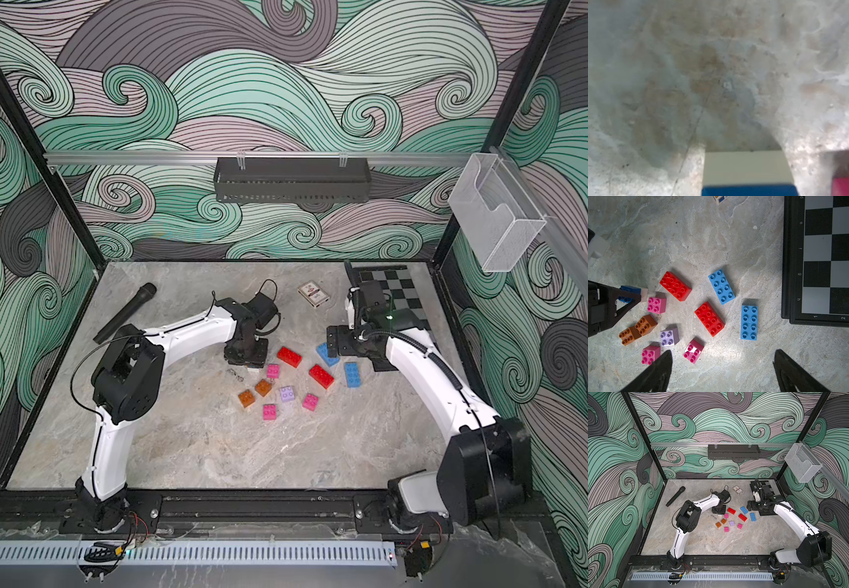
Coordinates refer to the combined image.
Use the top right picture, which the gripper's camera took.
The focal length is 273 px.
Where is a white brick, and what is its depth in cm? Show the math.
Position in the image: (744, 167)
Opposite edges: (703, 170), (789, 167)
Size in the image = sqrt((789 - 703)^2 + (170 - 167)^2) = 86 px
True size: about 3.2 cm
Depth = focal length * true size / size in the image = 273 * 3.2 / 86 = 10.2 cm
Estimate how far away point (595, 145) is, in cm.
11.1
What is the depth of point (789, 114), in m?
0.107
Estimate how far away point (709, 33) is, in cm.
9.8
